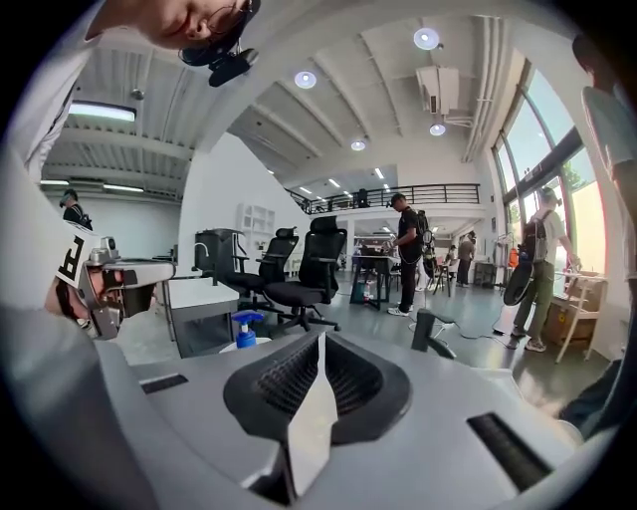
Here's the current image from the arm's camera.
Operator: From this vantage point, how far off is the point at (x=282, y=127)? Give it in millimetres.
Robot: Around 4754 millimetres
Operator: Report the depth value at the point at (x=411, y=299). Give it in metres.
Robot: Around 1.844 metres
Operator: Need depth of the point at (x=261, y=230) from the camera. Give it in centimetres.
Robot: Around 368.0 centimetres
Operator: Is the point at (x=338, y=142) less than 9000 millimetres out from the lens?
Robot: Yes
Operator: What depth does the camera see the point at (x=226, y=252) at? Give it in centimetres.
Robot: Around 198.4 centimetres
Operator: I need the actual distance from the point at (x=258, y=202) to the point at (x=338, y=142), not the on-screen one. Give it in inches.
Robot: Around 207.7 inches
